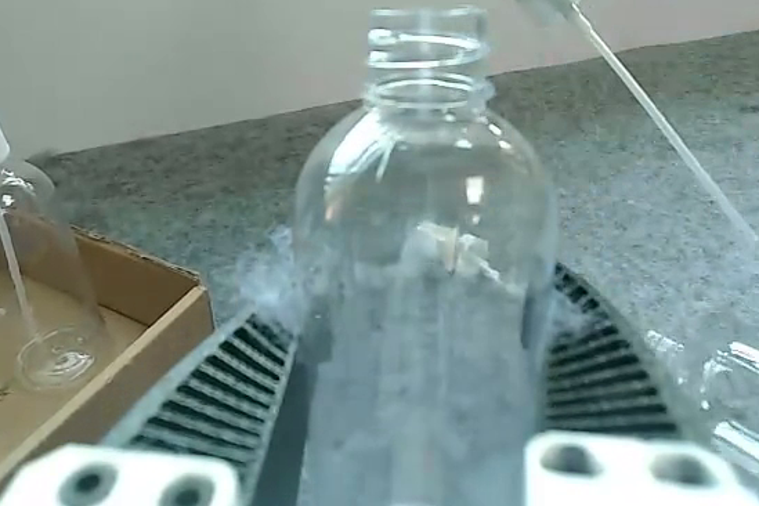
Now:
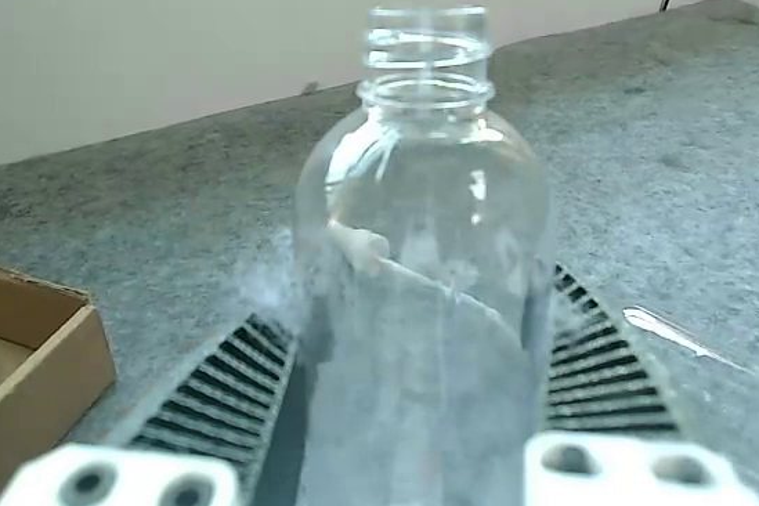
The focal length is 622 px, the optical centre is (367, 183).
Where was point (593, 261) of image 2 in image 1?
[705, 287]
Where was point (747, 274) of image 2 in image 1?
out of view
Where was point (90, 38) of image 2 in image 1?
[203, 28]
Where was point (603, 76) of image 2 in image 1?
[717, 92]
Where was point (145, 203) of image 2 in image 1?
[246, 191]
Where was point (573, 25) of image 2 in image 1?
[683, 36]
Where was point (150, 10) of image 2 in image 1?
[260, 3]
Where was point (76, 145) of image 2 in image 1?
[182, 130]
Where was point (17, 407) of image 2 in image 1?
[131, 377]
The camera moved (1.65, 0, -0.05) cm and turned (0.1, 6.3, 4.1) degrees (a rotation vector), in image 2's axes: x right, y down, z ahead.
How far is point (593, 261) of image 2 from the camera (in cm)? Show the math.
In image 1: (705, 287)
Lens distortion: small
Without the rotation = (705, 287) rotated by (-0.1, -6.3, -4.1) degrees = (627, 262)
Parallax in x = 627 − 593 = 34 px
Pixels from centre = 627 − 367 = 260 px
Depth = (focal length × move right − pixels from centre × move ahead) ÷ parallax = (622 × 1.65 − 260 × (-0.05)) ÷ 34 = (1026.3 − (-13)) ÷ 34 = 1039.3 ÷ 34 = 30.6 cm
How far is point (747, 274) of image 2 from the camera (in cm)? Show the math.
In image 1: out of view, so can't triangulate
Depth ≈ 30.2 cm
